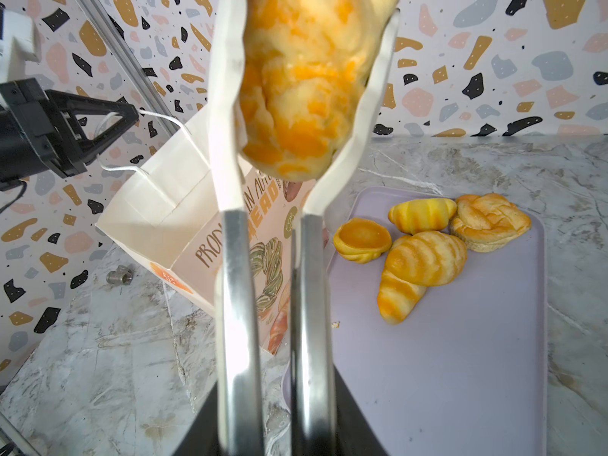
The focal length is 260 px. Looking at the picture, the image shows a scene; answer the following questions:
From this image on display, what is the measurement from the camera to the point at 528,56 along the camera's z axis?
1.460 ft

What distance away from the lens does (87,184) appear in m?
0.597

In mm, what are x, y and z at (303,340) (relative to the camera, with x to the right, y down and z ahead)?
(-1, 26, 64)

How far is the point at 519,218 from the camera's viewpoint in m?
0.378

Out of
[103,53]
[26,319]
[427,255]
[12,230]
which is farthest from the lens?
[103,53]

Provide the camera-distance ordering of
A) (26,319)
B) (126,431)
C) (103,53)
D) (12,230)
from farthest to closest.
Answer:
(103,53) > (26,319) > (12,230) > (126,431)

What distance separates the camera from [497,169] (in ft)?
1.592

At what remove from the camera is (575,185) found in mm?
438

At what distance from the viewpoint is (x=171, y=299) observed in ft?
1.555

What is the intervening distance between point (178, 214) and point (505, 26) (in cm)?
55.1

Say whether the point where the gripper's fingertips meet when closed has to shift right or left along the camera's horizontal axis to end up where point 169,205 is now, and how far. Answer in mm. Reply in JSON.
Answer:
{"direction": "left", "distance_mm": 142}

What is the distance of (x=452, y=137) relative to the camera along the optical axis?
0.574 metres

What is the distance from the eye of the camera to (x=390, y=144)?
58.0cm

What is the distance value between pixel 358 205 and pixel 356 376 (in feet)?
0.900

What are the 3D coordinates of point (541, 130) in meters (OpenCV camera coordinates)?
(0.443, -0.173, 0.525)

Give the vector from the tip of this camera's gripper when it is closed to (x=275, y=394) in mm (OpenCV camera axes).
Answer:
(-30, 166, 258)

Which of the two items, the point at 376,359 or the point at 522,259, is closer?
the point at 376,359

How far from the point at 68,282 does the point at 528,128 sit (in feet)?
3.462

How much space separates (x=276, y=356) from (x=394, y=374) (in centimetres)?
16.1

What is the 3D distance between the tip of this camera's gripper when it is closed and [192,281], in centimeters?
12.2

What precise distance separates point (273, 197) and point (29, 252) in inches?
24.91

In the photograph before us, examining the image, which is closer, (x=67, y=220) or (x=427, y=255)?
(x=427, y=255)

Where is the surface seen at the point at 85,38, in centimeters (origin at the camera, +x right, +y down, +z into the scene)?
(-52.0, -42.2, 55.5)

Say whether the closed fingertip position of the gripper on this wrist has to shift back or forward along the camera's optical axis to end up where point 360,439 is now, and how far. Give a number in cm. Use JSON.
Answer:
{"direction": "back", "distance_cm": 3.3}

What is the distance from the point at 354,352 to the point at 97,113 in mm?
419

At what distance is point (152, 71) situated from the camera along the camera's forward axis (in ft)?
2.158

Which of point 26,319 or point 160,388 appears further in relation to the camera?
point 26,319
